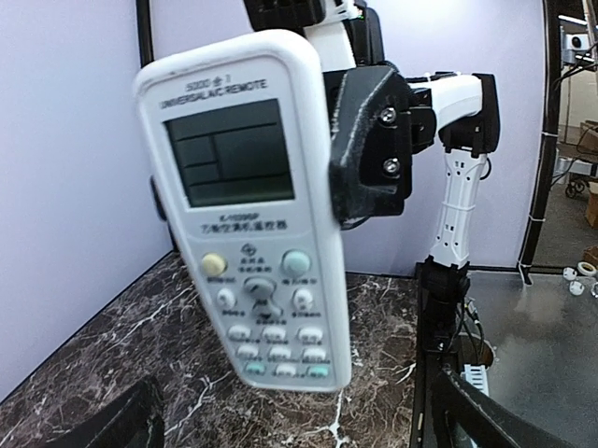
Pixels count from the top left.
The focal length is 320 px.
distance camera to the spot at pixel (440,326) (cm): 54.3
camera-to-spot at pixel (145,71) distance (cm): 6.7
farthest of the spot at pixel (164,391) and the spot at pixel (69,241): spot at pixel (69,241)
camera range to the spot at pixel (177,43) (cm): 74.5
sensor-to-spot at pixel (393,267) distance (cm): 82.3
estimated depth of the spot at pixel (163,263) (cm): 87.8
